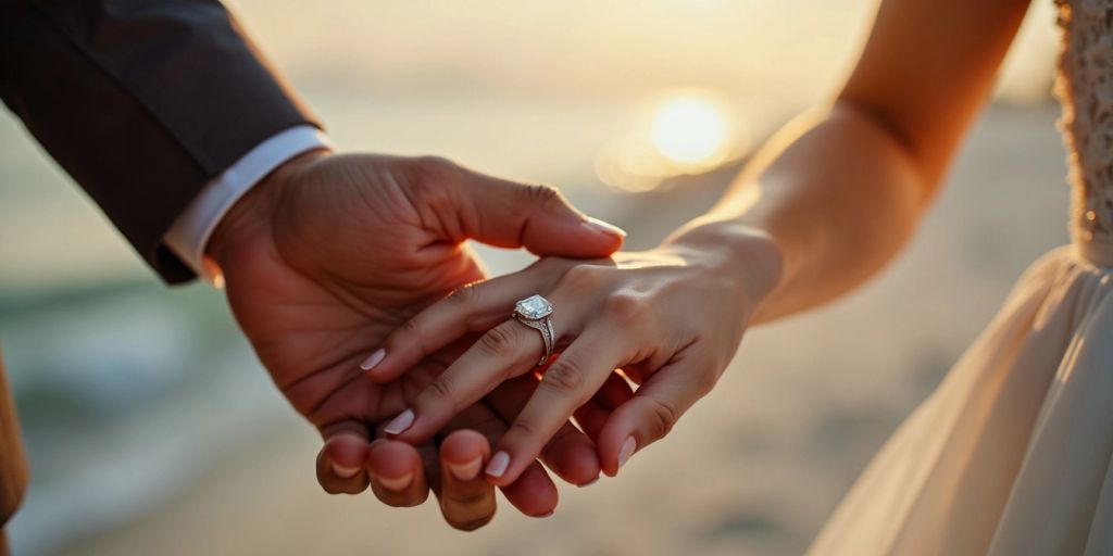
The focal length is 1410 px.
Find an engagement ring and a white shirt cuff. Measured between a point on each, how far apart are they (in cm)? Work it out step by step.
Engagement ring: at (538, 320), depth: about 52.5 cm
White shirt cuff: at (232, 192), depth: about 62.3 cm
Offset in the image plane: about 14.7 cm
Depth offset = 62.3 - 52.5 = 9.8 cm
Total distance = sqrt(offset in the image plane^2 + depth offset^2) = sqrt(14.7^2 + 9.8^2) = 17.7 cm
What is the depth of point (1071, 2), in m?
0.522
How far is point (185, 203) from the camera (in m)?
0.624
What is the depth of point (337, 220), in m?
0.592
